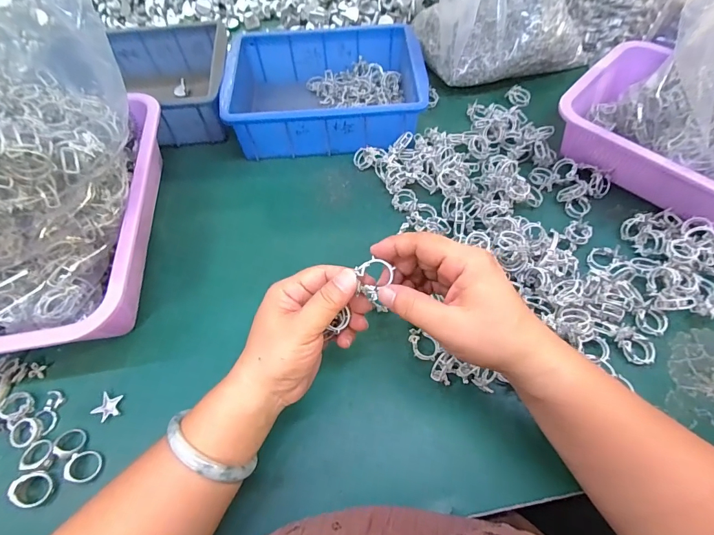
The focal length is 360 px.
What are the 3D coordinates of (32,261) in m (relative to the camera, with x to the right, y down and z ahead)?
(-0.264, -0.005, 0.296)

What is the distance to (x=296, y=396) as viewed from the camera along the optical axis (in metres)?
0.271

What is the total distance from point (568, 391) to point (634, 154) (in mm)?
299

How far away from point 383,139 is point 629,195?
11.44 inches

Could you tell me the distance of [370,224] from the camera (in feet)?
1.384

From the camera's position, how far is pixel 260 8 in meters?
0.629

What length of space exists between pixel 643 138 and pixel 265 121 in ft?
1.381

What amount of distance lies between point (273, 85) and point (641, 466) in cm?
58.7

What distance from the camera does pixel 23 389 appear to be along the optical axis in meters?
0.331

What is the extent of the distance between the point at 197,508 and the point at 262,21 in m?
0.698

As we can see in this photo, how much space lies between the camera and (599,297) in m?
0.337

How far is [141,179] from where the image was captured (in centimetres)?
35.6

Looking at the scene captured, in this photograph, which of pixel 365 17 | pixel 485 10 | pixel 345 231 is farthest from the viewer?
pixel 365 17

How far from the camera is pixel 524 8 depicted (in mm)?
480

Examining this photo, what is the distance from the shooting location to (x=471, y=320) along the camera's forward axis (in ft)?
0.719

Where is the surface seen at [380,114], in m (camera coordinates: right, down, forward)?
(0.028, -0.179, 0.428)

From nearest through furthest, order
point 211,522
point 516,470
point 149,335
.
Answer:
point 211,522, point 516,470, point 149,335

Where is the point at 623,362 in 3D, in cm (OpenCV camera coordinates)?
(24.1, 8.6, 33.0)

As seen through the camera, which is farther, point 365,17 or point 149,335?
point 365,17

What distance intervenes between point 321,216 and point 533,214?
9.66 inches

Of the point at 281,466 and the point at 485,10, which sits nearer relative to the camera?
the point at 281,466

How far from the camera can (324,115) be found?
42.4 cm

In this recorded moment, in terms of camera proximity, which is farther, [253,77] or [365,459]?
[253,77]
